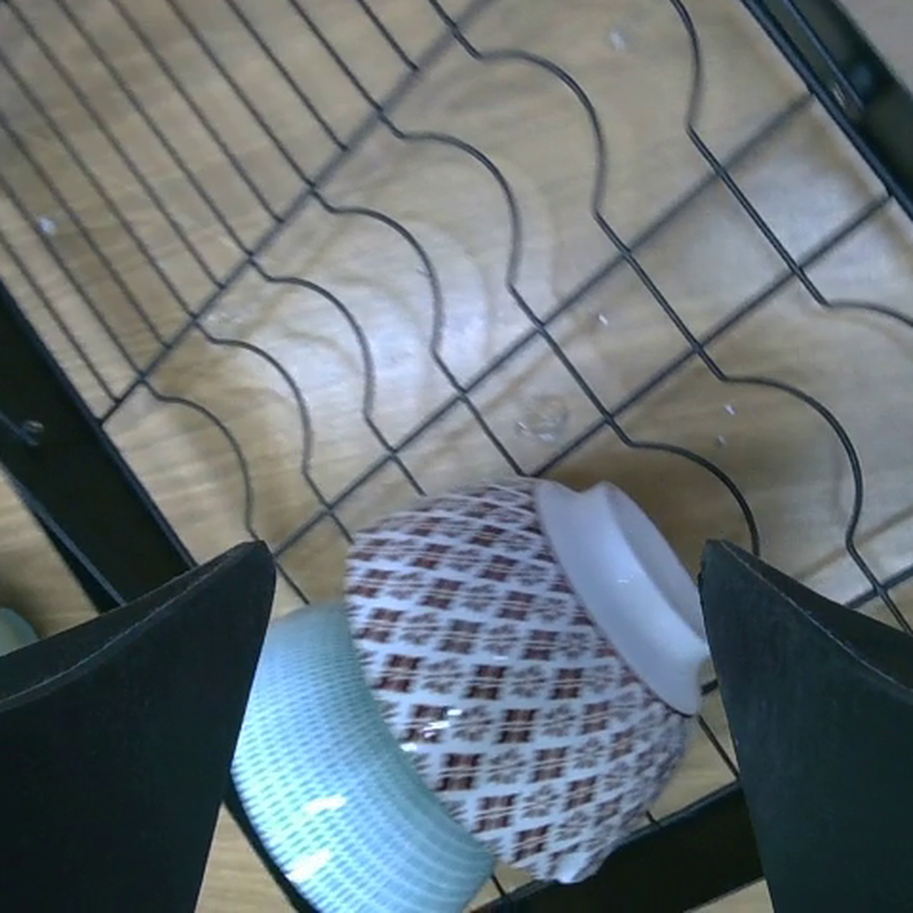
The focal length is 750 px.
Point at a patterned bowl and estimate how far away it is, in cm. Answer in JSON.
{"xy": [527, 626], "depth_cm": 16.9}
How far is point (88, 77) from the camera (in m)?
0.307
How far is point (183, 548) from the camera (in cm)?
30.4
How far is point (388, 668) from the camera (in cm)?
17.0
